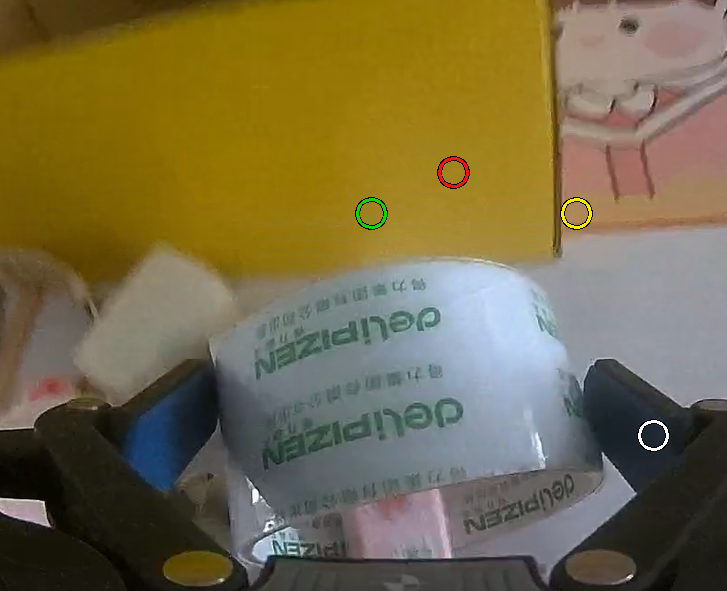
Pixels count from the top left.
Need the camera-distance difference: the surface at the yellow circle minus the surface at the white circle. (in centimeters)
13.6 centimetres
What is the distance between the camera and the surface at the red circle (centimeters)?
19.4 centimetres
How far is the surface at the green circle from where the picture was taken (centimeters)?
21.3 centimetres
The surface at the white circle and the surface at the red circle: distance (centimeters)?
11.1 centimetres
